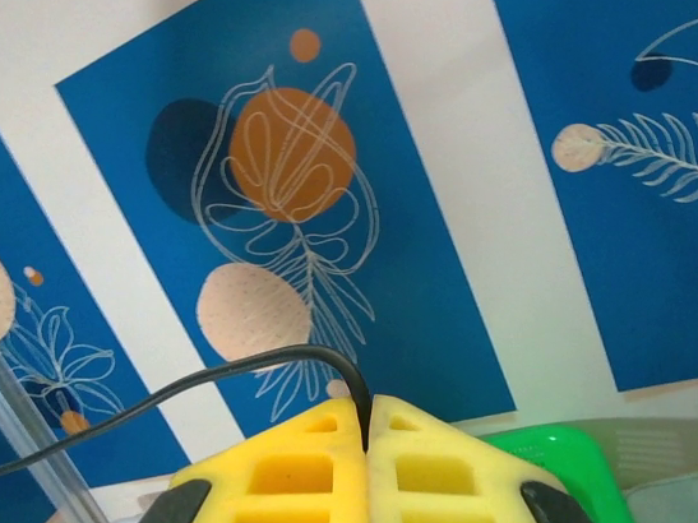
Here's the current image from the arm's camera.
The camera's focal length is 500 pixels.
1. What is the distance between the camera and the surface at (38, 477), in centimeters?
Roughly 90.0 centimeters.
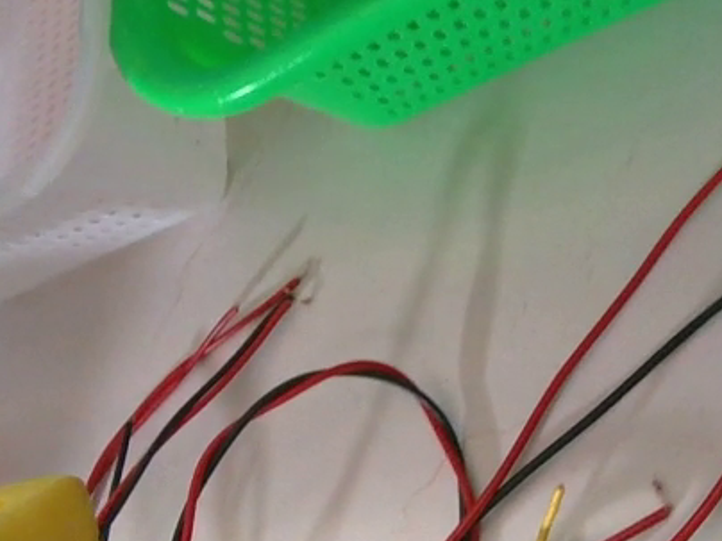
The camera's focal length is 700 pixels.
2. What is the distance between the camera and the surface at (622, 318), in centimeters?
Roughly 22.0 centimeters.
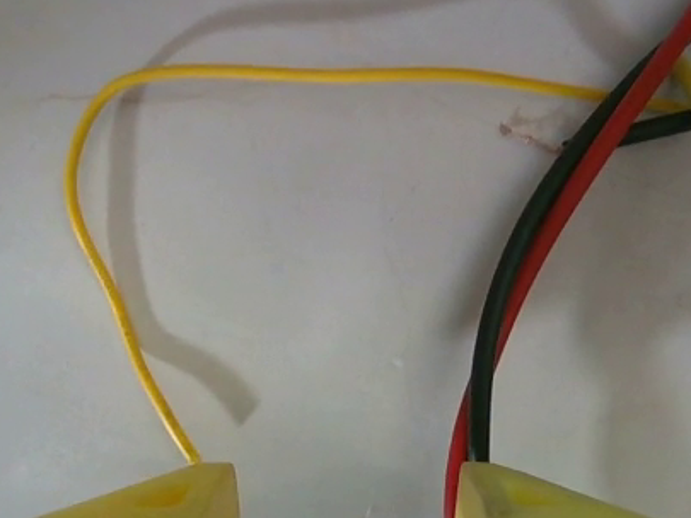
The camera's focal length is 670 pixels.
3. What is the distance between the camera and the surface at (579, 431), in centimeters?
Roughly 11.2 centimeters.
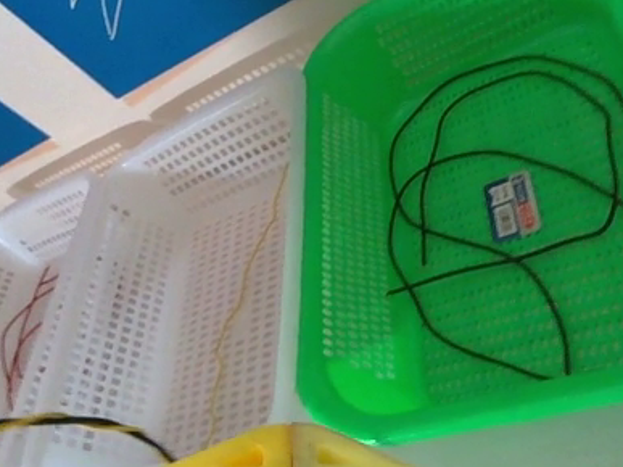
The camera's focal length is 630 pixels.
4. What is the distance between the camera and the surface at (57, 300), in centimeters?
Roughly 58.1 centimeters.
